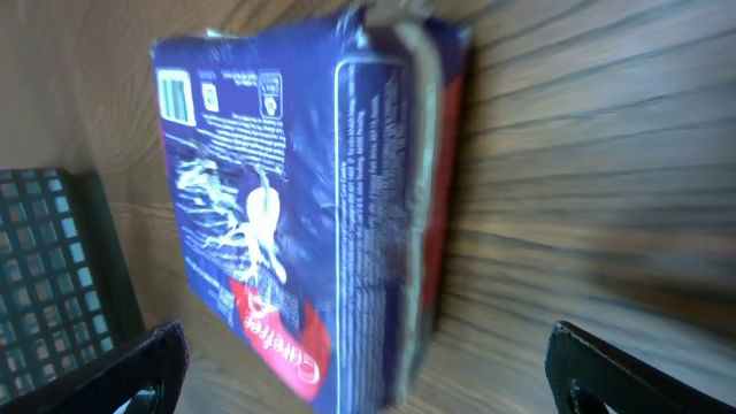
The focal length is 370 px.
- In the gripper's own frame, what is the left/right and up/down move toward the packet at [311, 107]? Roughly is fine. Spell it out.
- left by one centimetre, then up by five centimetres
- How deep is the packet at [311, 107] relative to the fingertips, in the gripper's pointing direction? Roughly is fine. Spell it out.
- two centimetres
